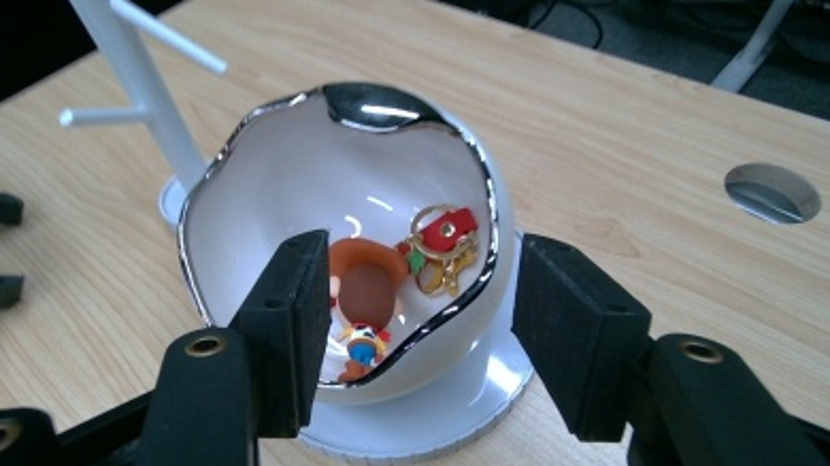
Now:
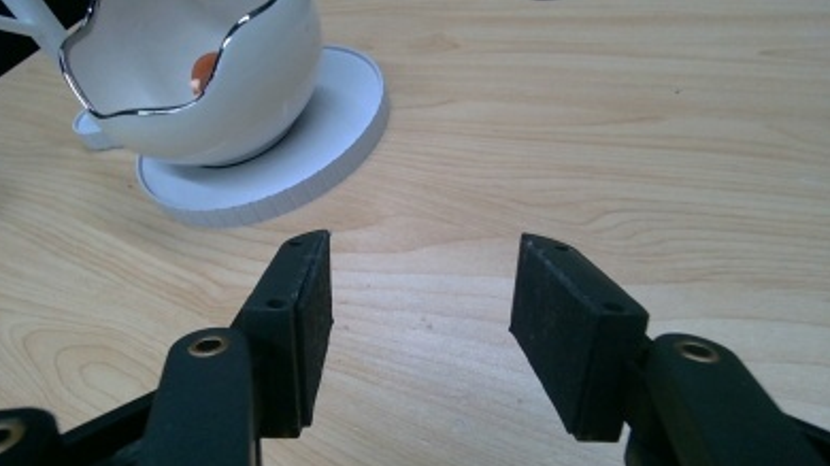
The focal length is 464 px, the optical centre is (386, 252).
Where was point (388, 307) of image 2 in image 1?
out of view
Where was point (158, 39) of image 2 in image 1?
[292, 176]
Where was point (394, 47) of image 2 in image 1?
[557, 221]
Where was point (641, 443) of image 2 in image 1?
on the gripper
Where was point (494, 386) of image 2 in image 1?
out of view
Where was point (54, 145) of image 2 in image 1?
[132, 204]
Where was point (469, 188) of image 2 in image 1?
out of view
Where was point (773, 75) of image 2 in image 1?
out of view
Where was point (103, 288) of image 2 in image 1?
out of view
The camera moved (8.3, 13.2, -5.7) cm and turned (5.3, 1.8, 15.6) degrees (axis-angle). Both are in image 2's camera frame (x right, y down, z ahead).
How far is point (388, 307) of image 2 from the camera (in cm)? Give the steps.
In image 1: out of view, so can't triangulate
Depth ≈ 20.3 cm
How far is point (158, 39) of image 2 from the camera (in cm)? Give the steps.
In image 1: (292, 176)
Lens distortion: small
Corrected for the turn = (292, 176) rotated by (-5.3, -1.8, -15.6) degrees = (267, 249)
Shift in y = 249 - 39 = 210 px
Pixels from centre = 249 - 252 = -3 px
Depth = (focal length × move down - pixels from centre × move ahead) / shift = (464 × 13.2 - (-3) × (-5.7)) / 210 = (6124.8 - 17.1) / 210 = 6107.7 / 210 = 29.1 cm
